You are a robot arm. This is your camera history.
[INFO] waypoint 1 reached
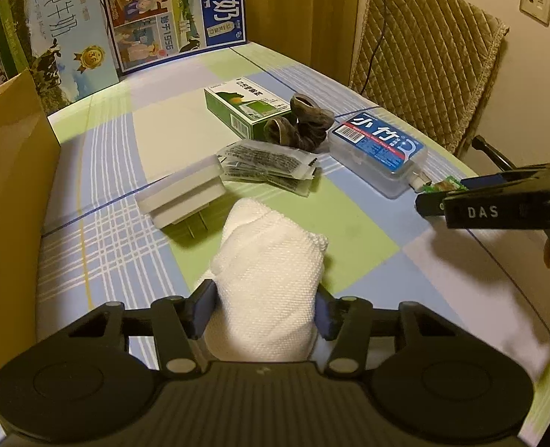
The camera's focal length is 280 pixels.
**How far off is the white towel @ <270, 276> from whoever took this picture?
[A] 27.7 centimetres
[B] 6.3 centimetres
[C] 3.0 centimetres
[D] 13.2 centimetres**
[D]

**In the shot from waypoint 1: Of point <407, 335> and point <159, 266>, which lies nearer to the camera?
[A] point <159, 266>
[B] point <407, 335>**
[B]

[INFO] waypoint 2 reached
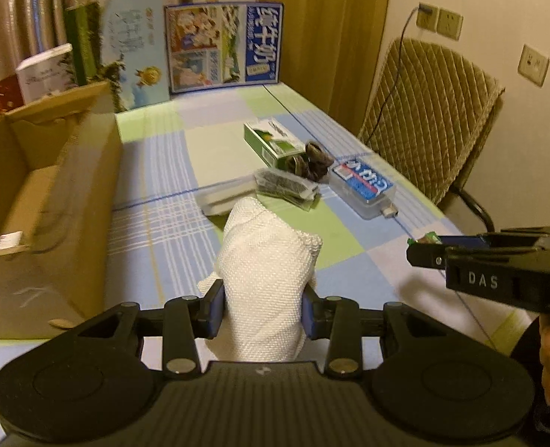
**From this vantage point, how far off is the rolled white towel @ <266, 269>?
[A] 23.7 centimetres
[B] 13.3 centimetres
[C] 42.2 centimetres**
[B]

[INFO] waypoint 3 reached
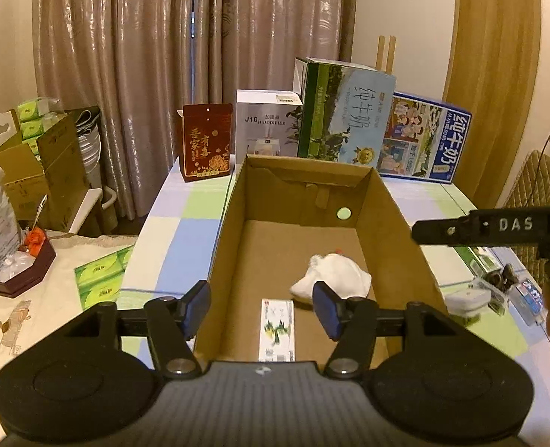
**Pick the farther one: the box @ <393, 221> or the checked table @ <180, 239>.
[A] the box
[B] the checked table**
[B]

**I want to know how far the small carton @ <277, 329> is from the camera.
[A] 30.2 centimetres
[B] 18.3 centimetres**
[A]

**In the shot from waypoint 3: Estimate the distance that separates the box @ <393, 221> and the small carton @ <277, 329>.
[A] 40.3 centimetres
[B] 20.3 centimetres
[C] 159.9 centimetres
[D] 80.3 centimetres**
[B]

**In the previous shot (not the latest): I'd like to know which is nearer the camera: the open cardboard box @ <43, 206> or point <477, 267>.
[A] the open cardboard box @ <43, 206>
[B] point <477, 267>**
[B]

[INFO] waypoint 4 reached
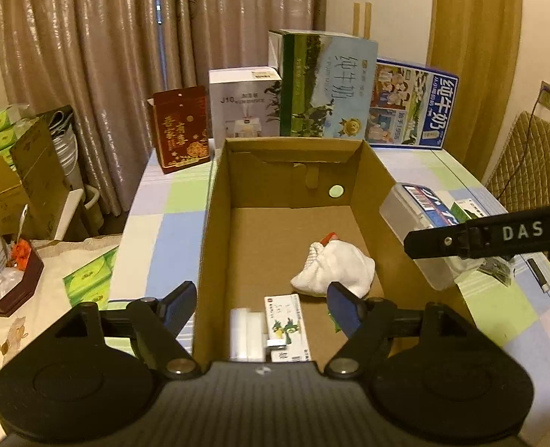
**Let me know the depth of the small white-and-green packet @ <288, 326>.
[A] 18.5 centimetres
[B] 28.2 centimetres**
[B]

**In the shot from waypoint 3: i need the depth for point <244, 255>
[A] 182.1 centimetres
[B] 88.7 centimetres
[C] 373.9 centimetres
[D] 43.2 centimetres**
[D]

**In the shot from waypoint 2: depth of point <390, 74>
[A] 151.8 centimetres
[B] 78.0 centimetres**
[B]

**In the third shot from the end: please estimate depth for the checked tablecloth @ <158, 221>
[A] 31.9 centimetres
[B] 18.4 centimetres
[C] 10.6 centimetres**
[A]

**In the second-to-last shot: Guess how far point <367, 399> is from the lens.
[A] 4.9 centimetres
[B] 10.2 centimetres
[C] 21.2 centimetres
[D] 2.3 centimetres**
[A]

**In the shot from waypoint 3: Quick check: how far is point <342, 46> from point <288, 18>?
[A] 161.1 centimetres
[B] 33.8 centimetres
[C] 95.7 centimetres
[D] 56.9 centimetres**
[B]

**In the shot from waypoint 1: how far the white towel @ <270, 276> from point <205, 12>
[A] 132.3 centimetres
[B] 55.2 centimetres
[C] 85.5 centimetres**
[B]

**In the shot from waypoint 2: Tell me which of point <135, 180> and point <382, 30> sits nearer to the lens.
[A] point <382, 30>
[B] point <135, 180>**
[B]

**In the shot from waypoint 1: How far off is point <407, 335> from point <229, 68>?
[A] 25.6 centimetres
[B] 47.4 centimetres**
[B]

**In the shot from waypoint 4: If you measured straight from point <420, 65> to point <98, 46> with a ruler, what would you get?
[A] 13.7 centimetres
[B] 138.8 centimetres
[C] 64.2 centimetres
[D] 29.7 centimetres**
[B]

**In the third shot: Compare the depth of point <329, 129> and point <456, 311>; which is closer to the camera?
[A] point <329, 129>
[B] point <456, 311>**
[B]

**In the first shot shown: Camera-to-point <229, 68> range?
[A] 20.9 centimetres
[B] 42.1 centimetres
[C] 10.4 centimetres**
[B]

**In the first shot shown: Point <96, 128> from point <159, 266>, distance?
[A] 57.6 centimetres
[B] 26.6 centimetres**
[B]

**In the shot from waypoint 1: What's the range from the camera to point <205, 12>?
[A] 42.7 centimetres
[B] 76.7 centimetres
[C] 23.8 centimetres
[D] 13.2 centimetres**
[A]

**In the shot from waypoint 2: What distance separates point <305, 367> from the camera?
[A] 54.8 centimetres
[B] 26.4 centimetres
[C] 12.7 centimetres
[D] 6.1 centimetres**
[D]

